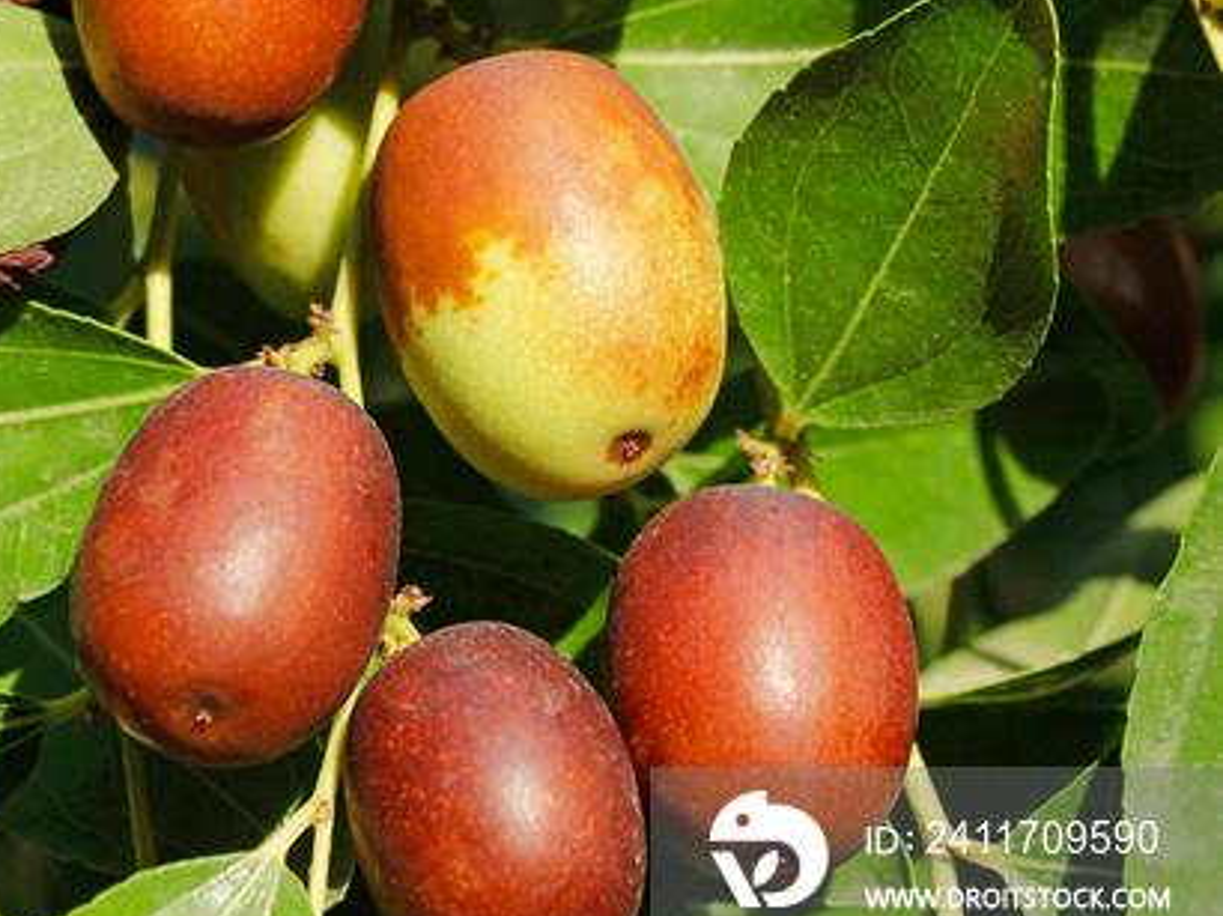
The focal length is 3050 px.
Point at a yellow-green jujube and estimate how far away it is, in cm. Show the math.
Pixel: (550, 273)
Opposite edges: (484, 64), (615, 487)
Apparent size = √((615 - 484)² + (487 - 64)²) = 443 px
Real size ≈ 3.3 cm
Distance from the camera = focal length × real size / apparent size = 3050 × 3.3 / 443 = 22.7 cm
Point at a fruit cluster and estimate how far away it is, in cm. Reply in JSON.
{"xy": [466, 290], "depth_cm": 22.5}
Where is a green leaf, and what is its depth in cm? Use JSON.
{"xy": [905, 210], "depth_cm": 23.6}
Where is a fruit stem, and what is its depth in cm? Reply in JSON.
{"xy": [317, 902], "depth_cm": 22.6}
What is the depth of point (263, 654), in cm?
21.4
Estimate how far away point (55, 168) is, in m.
0.243
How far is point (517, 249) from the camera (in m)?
0.224
